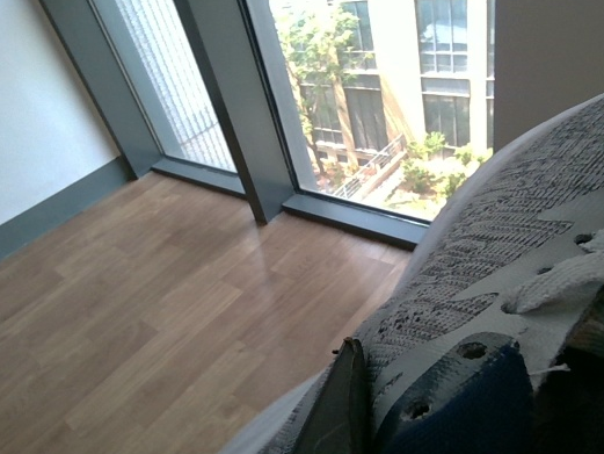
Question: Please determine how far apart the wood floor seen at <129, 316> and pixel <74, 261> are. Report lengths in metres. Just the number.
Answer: 0.50

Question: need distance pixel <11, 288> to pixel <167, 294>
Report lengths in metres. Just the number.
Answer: 0.68

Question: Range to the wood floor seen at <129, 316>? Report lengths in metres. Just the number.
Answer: 1.34

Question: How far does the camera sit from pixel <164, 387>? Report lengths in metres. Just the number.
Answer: 1.08

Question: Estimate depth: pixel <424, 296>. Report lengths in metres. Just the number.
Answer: 0.10

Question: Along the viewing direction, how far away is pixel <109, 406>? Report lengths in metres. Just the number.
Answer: 1.07

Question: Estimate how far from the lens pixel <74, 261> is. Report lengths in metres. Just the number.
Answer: 1.70

